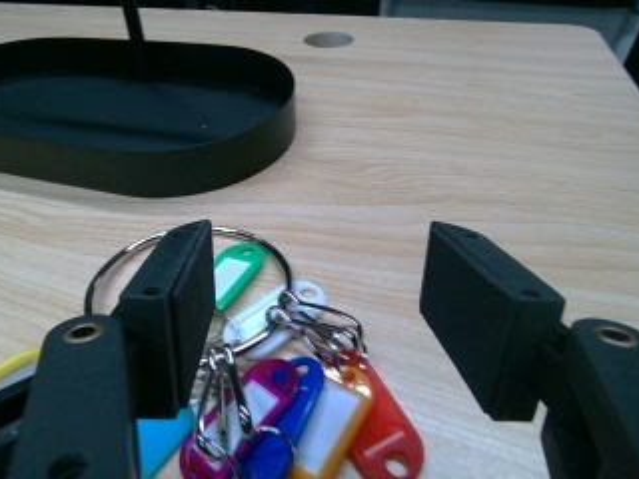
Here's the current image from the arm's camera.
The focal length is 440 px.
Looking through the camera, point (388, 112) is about 31.3 centimetres away.
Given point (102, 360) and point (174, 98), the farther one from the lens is point (174, 98).
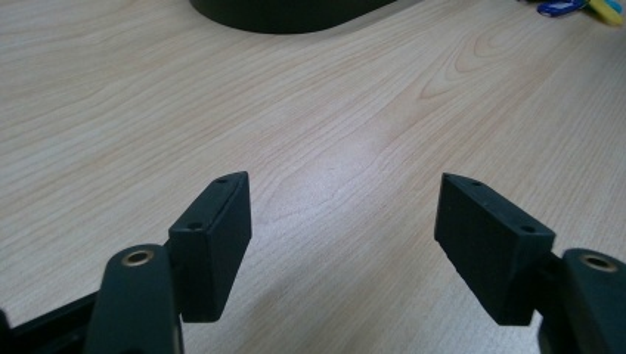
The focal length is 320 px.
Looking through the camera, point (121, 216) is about 13.4 centimetres away.
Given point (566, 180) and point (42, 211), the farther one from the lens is point (566, 180).
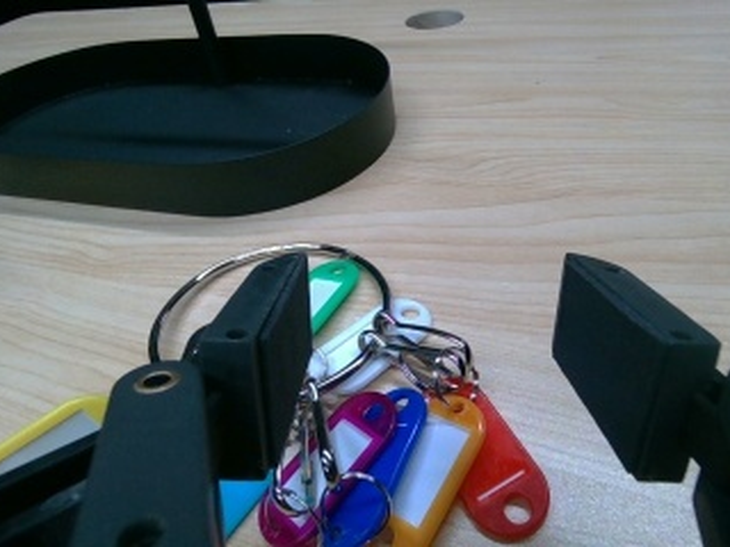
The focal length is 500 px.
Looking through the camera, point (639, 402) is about 7.2 centimetres away.
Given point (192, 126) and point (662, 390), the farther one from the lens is point (192, 126).
